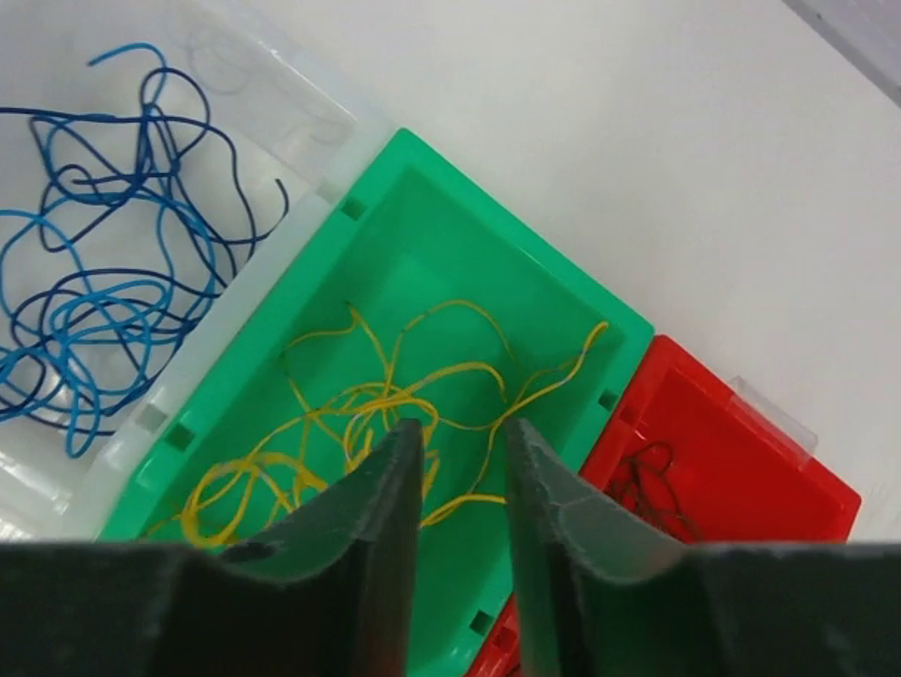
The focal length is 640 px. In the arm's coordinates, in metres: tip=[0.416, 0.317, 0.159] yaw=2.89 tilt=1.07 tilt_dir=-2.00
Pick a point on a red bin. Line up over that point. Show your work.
Red bin: pixel (759, 490)
Where the gripper would land: (367, 441)
Error right in the picture ~ 0.166 m
Error up in the picture ~ -0.020 m
Picture right, in the arm's axes = (cos(yaw), sin(yaw)) = (cos(2.89), sin(2.89)) = (-0.969, 0.249)
Picture up, in the arm's axes = (-sin(yaw), cos(yaw)) = (-0.249, -0.969)
Move = error right * picture right + error up * picture up = 0.166 * (-0.969, 0.249) + (-0.020) * (-0.249, -0.969) = (-0.156, 0.061) m
New position = tip + move = (0.416, 0.317) + (-0.156, 0.061) = (0.260, 0.378) m
Length of the move = sqrt((-0.156)**2 + 0.061**2) = 0.168 m
Lined up already (within 0.02 m)? 0.168 >= 0.02, so no
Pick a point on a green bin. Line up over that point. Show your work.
Green bin: pixel (434, 252)
Where the gripper would land: (367, 441)
Error right in the picture ~ 0.021 m
Error up in the picture ~ 0.078 m
Picture right, in the arm's axes = (cos(yaw), sin(yaw)) = (cos(2.89), sin(2.89)) = (-0.969, 0.249)
Picture up, in the arm's axes = (-sin(yaw), cos(yaw)) = (-0.249, -0.969)
Move = error right * picture right + error up * picture up = 0.021 * (-0.969, 0.249) + 0.078 * (-0.249, -0.969) = (-0.040, -0.070) m
New position = tip + move = (0.416, 0.317) + (-0.040, -0.070) = (0.376, 0.247) m
Length of the move = sqrt((-0.040)**2 + (-0.070)**2) = 0.081 m
Lined up already (within 0.02 m)? 0.081 >= 0.02, so no
